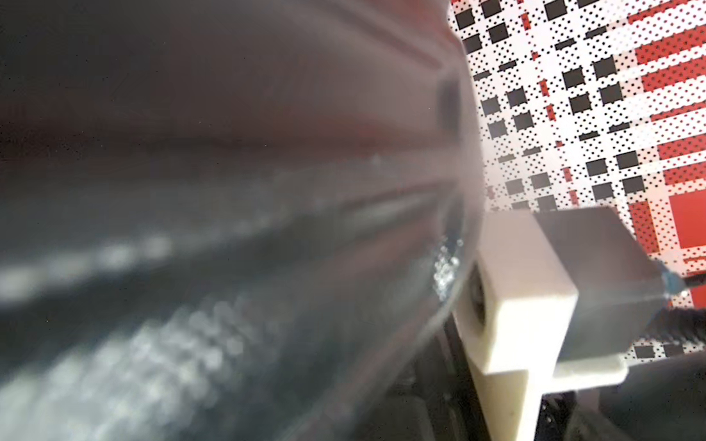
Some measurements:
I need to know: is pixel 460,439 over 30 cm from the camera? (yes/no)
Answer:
no
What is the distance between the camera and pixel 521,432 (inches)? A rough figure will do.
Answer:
Roughly 5 in.
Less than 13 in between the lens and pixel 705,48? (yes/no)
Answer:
no
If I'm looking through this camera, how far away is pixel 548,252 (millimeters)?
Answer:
Pixel 548,252 sits about 114 mm away.
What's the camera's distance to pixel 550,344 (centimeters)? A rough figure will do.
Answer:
11 cm from the camera.
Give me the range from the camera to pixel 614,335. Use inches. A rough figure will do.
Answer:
Maybe 4 in.
